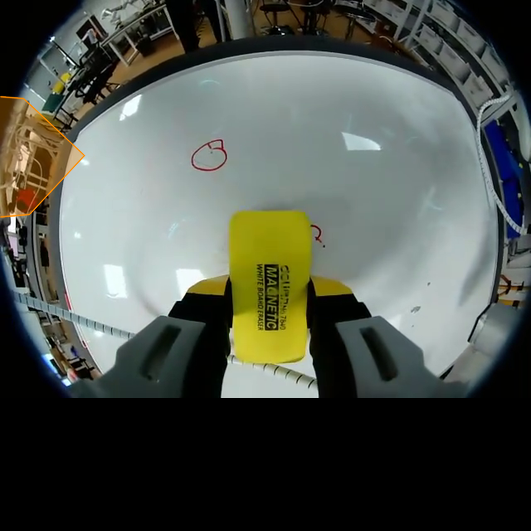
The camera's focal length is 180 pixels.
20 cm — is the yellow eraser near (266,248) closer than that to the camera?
Yes
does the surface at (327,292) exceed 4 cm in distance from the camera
Yes
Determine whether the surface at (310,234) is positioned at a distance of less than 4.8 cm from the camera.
No
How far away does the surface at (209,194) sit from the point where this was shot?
~14 cm
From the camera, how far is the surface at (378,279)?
~12 cm
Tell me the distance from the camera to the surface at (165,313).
~12 cm
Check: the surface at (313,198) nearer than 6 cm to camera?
No
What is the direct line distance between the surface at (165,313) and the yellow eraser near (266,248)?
~13 cm
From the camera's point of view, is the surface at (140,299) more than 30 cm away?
No
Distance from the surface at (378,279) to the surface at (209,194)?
~16 cm
